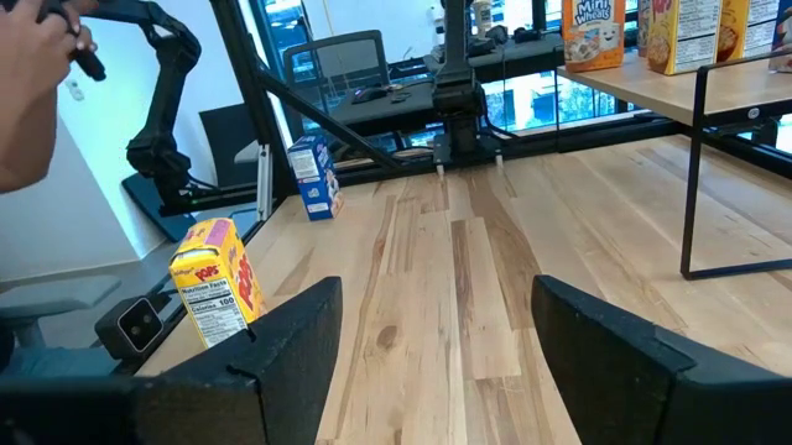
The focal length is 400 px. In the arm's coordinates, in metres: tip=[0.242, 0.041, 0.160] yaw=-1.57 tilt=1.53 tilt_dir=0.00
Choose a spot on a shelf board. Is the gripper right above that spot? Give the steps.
Shelf board: pixel (744, 85)
Where the gripper would land: below the image
Error right in the image ≈ 0.281 m
Error up in the image ≈ 0.266 m
Image right, in the arm's axes = (cos(yaw), sin(yaw)) = (cos(-1.57), sin(-1.57)) = (0.001, -1.000)
Image up, in the arm's axes = (-sin(yaw), cos(yaw)) = (1.000, 0.001)
Move = error right × image right + error up × image up = 0.281 × (0.001, -1.000) + 0.266 × (1.000, 0.001) = (0.266, -0.281) m
Goal = tip + move = (0.242, 0.041) + (0.266, -0.281) = (0.508, -0.240) m
Length of the move = √(0.266² + (-0.281)²) = 0.387 m
Lined up (within 0.02 m)? 0.387 ≥ 0.02, so no
